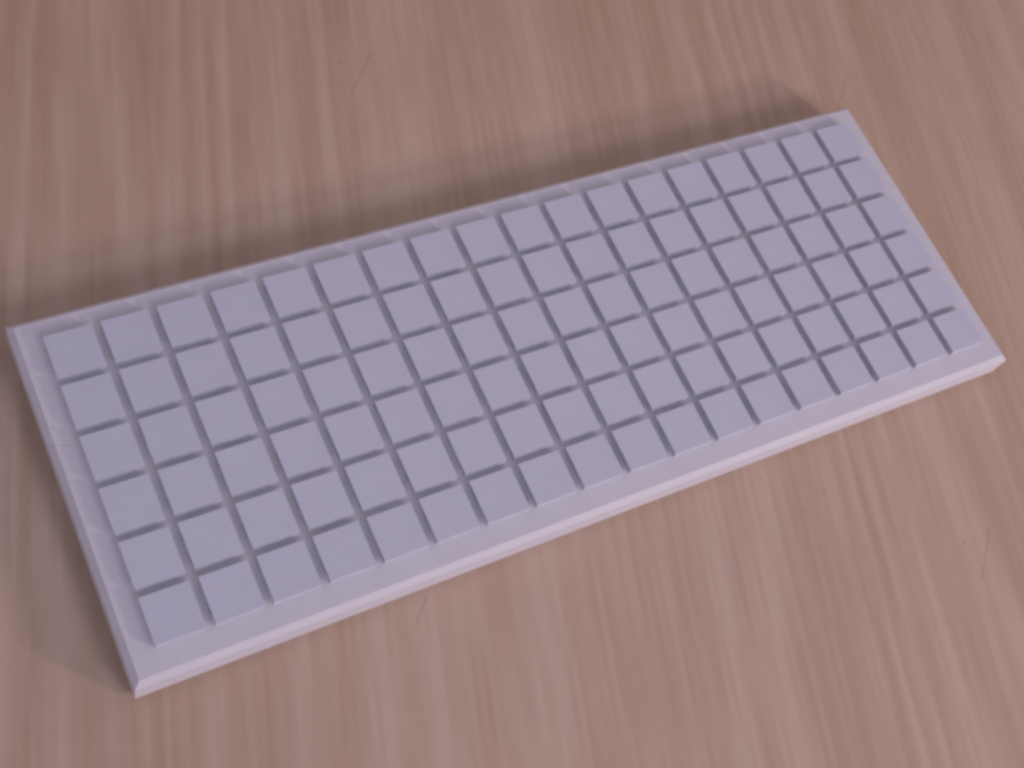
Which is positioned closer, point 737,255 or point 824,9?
point 737,255

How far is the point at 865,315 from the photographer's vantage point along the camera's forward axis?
0.527 meters

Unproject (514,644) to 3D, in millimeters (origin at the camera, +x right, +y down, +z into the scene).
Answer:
(1, 88, 450)

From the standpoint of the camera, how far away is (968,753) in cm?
47.3

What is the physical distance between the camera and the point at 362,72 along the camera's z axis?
541 millimetres

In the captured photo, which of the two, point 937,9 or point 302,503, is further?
point 937,9

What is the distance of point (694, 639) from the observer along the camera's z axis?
46.7cm

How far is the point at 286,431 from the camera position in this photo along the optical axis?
1.460 ft

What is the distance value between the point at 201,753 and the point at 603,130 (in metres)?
0.297

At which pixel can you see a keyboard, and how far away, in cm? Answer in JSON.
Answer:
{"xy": [478, 383], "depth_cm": 47.2}

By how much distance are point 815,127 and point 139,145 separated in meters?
0.278

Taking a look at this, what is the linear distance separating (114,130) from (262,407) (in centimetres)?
13.3

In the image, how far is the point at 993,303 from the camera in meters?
0.569

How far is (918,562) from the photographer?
0.503m

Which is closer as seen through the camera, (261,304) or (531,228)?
(261,304)

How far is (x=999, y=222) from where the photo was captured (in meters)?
0.591

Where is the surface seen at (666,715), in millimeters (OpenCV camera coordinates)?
(52, 112, 452)

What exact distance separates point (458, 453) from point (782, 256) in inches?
6.43
